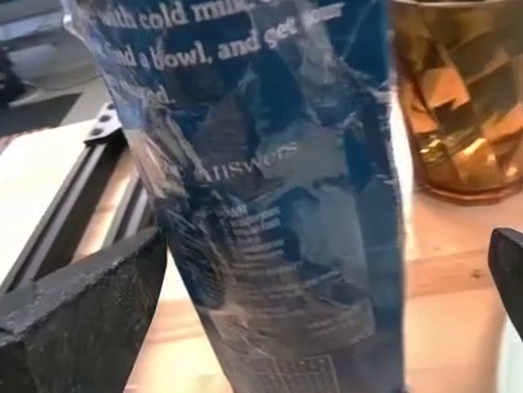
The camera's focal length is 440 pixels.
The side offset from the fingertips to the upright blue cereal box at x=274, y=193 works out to 13 mm left.
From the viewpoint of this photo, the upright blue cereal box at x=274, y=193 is 96 mm away.
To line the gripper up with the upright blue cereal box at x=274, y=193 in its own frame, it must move 18 mm up.
